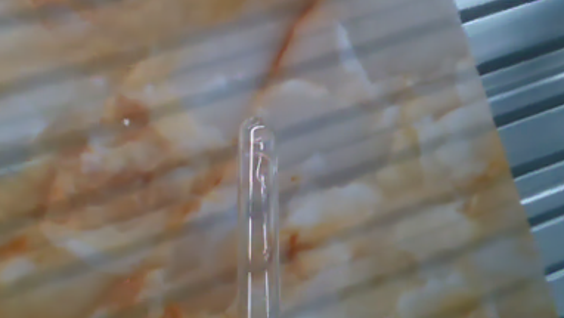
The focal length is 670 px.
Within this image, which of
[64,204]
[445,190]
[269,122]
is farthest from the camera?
[445,190]

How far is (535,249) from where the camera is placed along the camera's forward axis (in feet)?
1.653

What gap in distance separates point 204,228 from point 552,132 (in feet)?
0.885

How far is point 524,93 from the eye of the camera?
19.62 inches

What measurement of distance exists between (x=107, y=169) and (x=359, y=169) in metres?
0.173

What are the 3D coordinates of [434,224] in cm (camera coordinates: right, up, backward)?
(11.1, -4.7, -48.5)

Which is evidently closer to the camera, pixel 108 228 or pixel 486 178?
pixel 108 228

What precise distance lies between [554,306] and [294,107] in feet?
0.823

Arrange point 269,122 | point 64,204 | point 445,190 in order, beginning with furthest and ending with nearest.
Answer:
point 445,190 → point 269,122 → point 64,204

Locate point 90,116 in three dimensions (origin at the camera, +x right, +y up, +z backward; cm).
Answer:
(-12.3, 2.8, -42.8)

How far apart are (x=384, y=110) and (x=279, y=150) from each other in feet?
0.267

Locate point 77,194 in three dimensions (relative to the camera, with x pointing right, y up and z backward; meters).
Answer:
(-0.132, -0.023, -0.428)

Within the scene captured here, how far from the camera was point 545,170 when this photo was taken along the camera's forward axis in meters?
0.504

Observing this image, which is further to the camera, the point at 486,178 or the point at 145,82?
the point at 486,178

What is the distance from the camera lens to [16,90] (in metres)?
0.418

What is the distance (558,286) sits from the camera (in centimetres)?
51.0

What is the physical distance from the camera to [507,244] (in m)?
0.498

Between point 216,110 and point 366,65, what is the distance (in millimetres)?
111

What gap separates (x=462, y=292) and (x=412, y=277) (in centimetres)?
4.1

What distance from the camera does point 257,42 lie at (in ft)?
1.480

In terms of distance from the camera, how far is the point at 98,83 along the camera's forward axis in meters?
0.428

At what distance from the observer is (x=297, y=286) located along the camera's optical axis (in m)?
0.463

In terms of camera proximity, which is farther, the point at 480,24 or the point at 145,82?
the point at 480,24
